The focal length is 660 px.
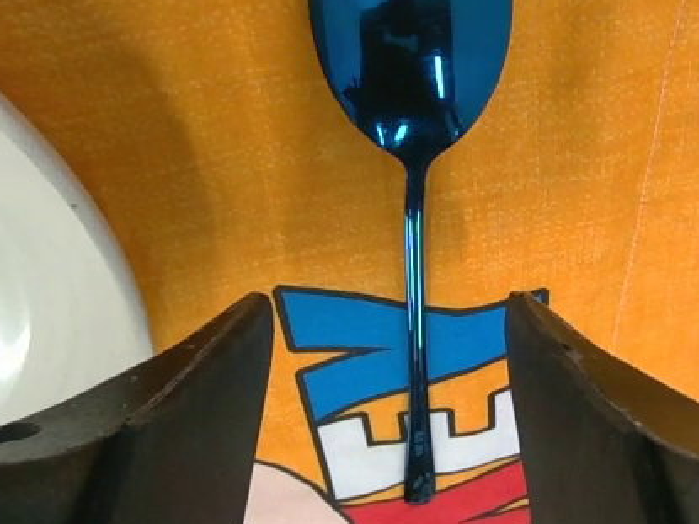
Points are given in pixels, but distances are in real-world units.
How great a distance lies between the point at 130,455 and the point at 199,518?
0.098 feet

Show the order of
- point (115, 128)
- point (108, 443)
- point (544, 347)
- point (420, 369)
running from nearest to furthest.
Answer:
point (108, 443), point (544, 347), point (115, 128), point (420, 369)

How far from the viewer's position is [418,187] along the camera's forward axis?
15.1 centimetres

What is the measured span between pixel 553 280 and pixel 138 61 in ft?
0.396

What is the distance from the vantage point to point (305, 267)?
0.551 feet

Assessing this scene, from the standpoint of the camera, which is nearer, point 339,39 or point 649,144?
point 339,39

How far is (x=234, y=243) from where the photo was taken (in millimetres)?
160

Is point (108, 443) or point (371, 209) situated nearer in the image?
point (108, 443)

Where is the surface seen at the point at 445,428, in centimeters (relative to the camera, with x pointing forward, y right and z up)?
(21.8, 3.2, -5.4)

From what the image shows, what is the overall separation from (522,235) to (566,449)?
3.30 inches

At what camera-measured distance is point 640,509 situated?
0.067m

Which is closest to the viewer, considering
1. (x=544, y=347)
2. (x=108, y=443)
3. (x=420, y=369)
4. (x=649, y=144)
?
(x=108, y=443)

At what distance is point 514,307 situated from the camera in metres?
0.138

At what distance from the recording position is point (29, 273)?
0.150m

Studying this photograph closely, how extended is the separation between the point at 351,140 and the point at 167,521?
0.292ft

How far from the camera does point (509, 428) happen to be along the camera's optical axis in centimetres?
22.3

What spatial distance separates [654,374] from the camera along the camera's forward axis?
0.219 m

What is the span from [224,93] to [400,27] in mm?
39

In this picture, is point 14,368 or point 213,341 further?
point 14,368

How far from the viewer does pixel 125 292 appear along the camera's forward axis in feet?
0.465

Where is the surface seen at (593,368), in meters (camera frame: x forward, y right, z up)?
(0.097, 0.037, -0.016)

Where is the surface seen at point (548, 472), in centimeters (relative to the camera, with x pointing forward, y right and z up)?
(10.8, 3.3, -3.4)

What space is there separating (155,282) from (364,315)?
0.179ft
